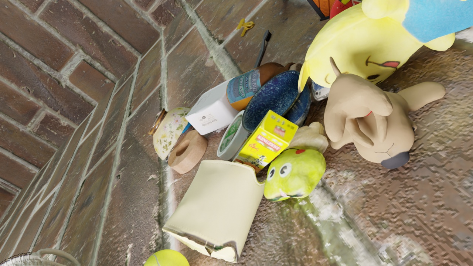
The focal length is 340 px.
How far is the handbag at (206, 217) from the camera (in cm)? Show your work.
Endpoints: (234, 162), (199, 252)
True size ≈ 13.1 cm
Apparent size = √((234 − 199)² + (252 − 162)²) = 97 px
Depth = focal length × true size ÷ apparent size = 340 × 13.1 ÷ 97 = 45.9 cm
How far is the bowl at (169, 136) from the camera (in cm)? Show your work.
Endpoints: (189, 107), (158, 157)
True size ≈ 13.6 cm
Apparent size = √((189 − 158)² + (157 − 107)²) = 59 px
Depth = focal length × true size ÷ apparent size = 340 × 13.6 ÷ 59 = 78.4 cm
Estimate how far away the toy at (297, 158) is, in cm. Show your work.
Endpoints: (323, 127), (265, 198)
True size ≈ 11.4 cm
Apparent size = √((323 − 265)² + (198 − 127)²) = 92 px
Depth = focal length × true size ÷ apparent size = 340 × 11.4 ÷ 92 = 42.1 cm
